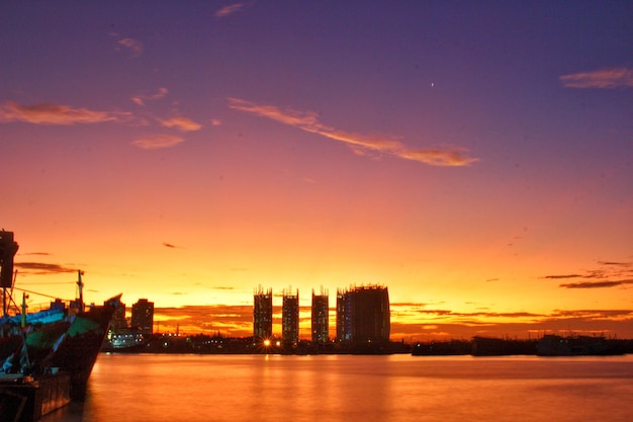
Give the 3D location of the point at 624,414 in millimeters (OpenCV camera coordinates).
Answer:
(30947, 20428, 63000)

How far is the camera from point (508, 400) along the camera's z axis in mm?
76188

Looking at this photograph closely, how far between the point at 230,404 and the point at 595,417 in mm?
37672

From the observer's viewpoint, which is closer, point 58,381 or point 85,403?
point 58,381

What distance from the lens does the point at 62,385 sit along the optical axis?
187ft

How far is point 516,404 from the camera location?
234ft

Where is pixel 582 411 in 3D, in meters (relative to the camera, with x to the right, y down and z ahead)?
(27.63, 20.76, 65.00)

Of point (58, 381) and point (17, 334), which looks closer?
point (58, 381)

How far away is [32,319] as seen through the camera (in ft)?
252

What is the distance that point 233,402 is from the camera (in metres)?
72.2

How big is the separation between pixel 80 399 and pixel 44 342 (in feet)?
28.7

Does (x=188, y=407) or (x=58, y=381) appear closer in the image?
(x=58, y=381)

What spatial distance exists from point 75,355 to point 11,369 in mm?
7677

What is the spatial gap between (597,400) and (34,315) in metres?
70.8

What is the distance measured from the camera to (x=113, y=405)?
67.6 meters

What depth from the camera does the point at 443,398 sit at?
3120 inches

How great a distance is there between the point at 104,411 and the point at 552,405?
159ft

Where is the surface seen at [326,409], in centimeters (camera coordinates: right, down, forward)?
(100, 2061, 6519)

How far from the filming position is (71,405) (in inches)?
2436

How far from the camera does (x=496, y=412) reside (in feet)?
204

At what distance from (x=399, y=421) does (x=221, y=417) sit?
1612cm
